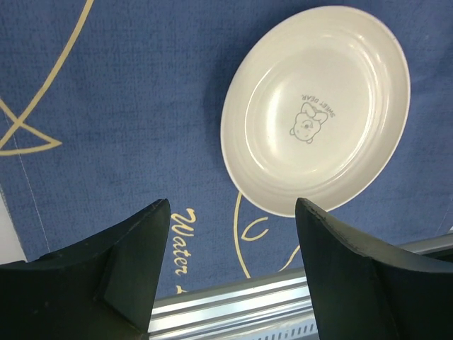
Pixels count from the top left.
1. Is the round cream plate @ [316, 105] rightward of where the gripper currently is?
Yes.
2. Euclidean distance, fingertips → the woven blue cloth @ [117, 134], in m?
0.140 meters.
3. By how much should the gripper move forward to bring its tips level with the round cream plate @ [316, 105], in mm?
145 millimeters.
